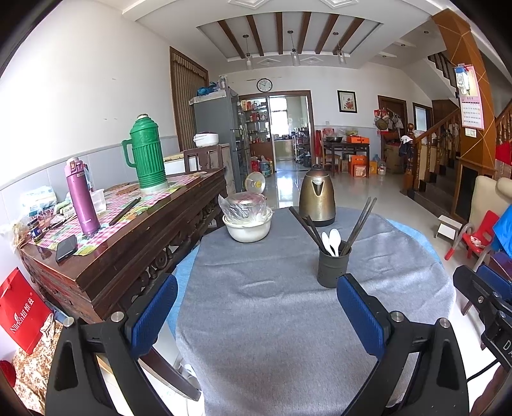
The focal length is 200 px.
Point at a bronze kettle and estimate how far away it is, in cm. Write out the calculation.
Position in the image: (317, 204)
Edge pixels: (317, 164), (317, 226)
Size in pixels = 226 − 164 = 62 px
True size ≈ 24.2 cm
Distance from the camera = focal length × true size / size in pixels = 200 × 24.2 / 62 = 78.1 cm
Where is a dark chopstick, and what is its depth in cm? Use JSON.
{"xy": [136, 201], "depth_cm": 62.8}
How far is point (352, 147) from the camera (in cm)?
362.7
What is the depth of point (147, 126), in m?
0.615
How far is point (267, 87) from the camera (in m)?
3.884
